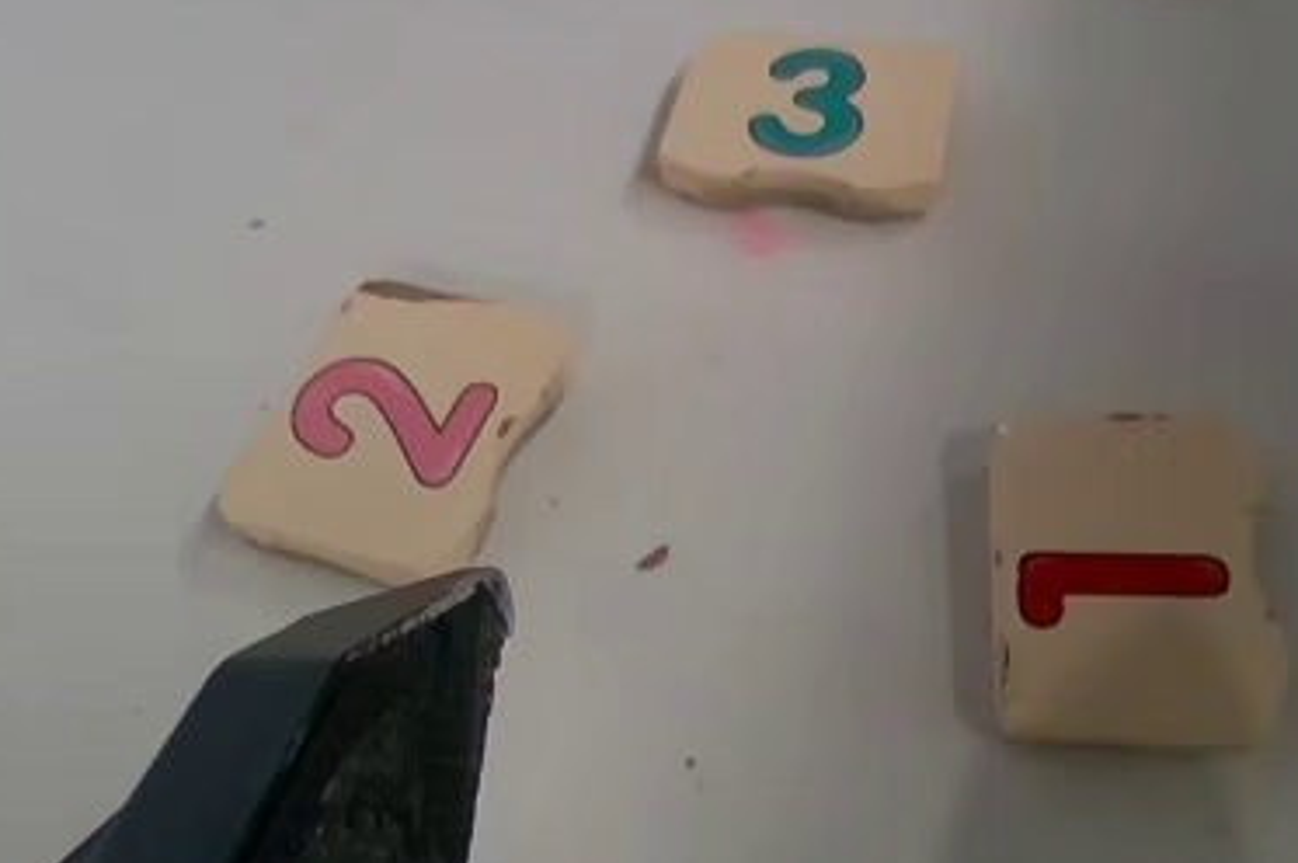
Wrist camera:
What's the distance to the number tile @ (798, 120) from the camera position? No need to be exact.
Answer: The z-distance from the camera to the number tile @ (798, 120) is 174 mm.
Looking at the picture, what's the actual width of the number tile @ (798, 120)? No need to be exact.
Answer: The breadth of the number tile @ (798, 120) is about 35 mm.
